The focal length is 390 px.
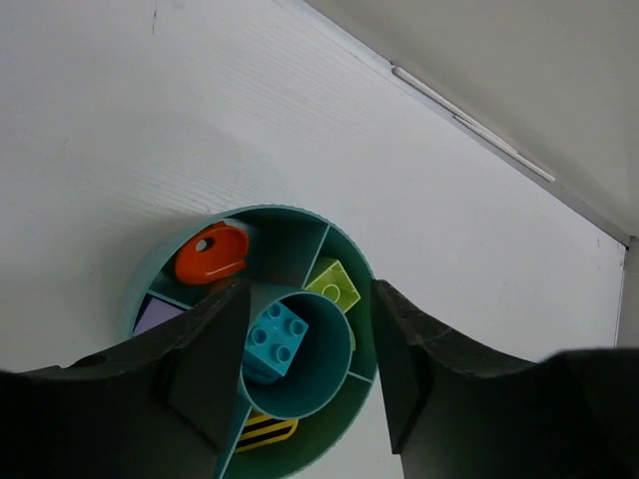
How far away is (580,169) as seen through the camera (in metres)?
0.54

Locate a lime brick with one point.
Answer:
[334,285]

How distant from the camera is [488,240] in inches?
18.39

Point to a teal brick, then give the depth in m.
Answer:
[275, 340], 0.197 m

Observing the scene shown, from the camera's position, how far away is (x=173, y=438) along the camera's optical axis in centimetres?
7.9

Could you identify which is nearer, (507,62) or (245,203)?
(245,203)

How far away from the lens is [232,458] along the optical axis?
211 millimetres

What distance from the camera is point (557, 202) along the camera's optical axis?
56.0cm

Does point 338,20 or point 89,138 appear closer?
point 89,138

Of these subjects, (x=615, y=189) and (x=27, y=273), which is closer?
(x=27, y=273)

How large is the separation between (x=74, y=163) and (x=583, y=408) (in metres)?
0.28

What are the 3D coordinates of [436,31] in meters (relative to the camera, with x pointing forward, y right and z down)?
(0.354, 0.105, -0.195)

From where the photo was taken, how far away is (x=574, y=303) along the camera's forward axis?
588 mm

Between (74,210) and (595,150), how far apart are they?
0.56 m

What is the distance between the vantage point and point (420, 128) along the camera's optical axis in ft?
1.32

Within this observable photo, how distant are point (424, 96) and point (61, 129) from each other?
0.34 metres

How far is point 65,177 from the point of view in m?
0.23

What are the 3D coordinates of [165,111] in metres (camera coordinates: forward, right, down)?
(0.266, -0.108, -0.092)

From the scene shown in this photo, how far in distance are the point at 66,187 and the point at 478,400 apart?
261 mm
